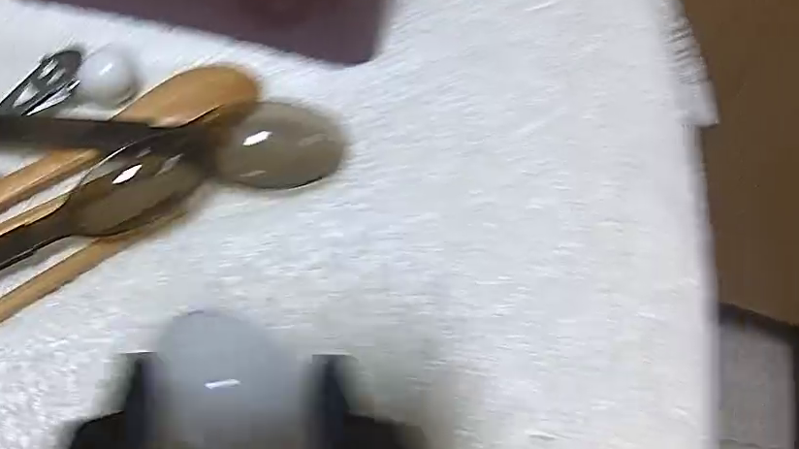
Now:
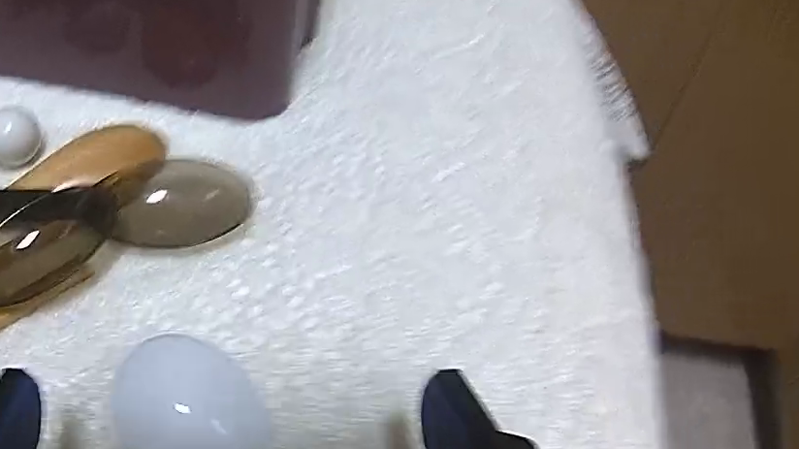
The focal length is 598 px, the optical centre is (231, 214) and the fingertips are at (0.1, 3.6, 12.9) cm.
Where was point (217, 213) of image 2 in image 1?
[312, 157]
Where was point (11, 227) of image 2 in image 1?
[109, 162]
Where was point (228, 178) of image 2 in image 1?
[322, 123]
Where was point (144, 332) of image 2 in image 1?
[240, 268]
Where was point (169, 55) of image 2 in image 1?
out of view
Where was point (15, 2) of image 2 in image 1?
out of view
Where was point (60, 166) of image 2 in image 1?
[158, 103]
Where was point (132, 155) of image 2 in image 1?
[228, 95]
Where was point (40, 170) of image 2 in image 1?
[137, 105]
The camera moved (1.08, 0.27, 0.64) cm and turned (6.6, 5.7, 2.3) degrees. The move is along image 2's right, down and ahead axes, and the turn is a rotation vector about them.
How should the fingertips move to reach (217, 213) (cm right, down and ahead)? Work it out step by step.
Same point in image 1: (312, 157)
Lens distortion: small
Corrected for the turn = (312, 157) rotated by (-6.6, -5.7, -2.3) degrees = (251, 224)
Disparity in x = 251 − 217 = 34 px
Pixels from centre = 251 − 231 = 20 px
Depth = (focal length × move right − pixels from centre × move ahead) / disparity = (598 × 1.08 − 20 × 0.64) / 34 = (645.84 − 12.8) / 34 = 633.04 / 34 = 18.6 cm
Right of the camera = (x − centre x) × depth / focal length = (217 − 231) × 18.6 / 598 = -0.4 cm
Down from the camera = (y − centre y) × depth / focal length = (213 − 214) × 18.6 / 598 = 0.0 cm
From the fingertips = (right, down, depth) − fingertips = (-0.4, 0.0, 18.6) − (0.1, 3.6, 12.9) = (-0.5, -3.6, 5.7) cm
Between the fingers? no
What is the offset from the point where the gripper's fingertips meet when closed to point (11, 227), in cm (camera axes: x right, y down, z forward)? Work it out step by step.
Same point in image 1: (109, 162)
Lens distortion: too large to triangulate
Depth by eye ≈ 16.9 cm
Right of the camera ≈ -6.5 cm
Down from the camera ≈ 0.4 cm
From the fingertips = (right, down, depth) − fingertips = (-6.5, 0.4, 16.9) − (0.1, 3.6, 12.9) = (-6.6, -3.2, 4.0) cm
Between the fingers? no
